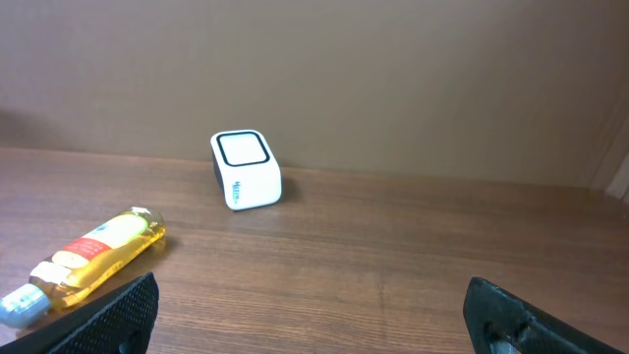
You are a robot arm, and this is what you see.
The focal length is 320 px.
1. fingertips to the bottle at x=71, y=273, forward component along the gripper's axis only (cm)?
roughly 16 cm
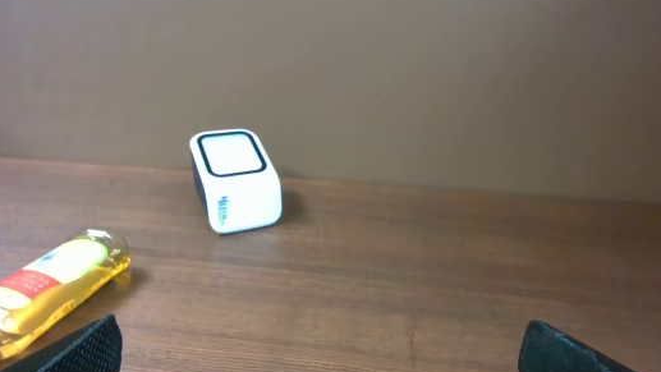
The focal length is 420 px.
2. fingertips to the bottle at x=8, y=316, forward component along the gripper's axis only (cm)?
roughly 16 cm
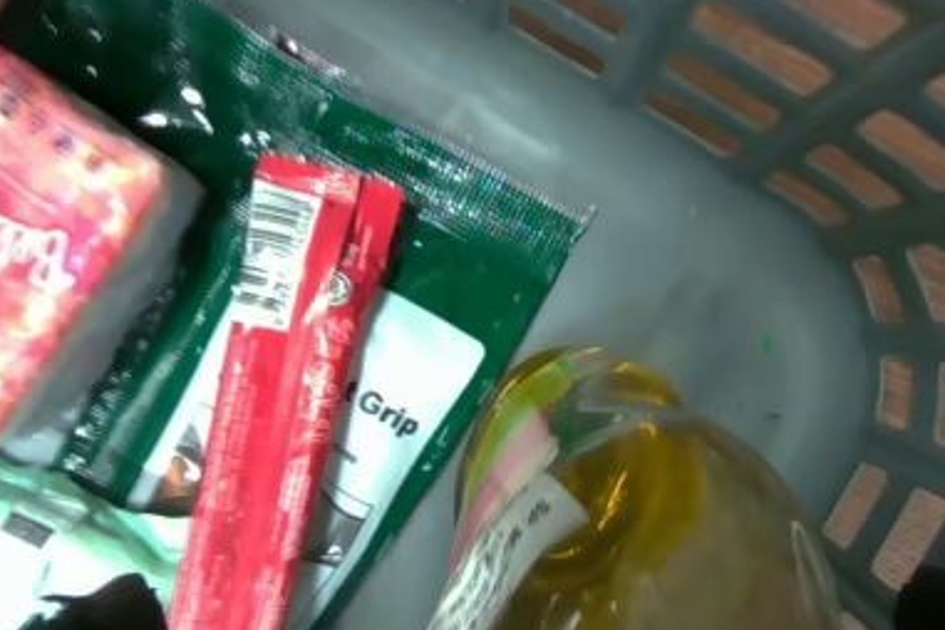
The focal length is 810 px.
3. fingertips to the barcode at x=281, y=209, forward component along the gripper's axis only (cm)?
roughly 11 cm
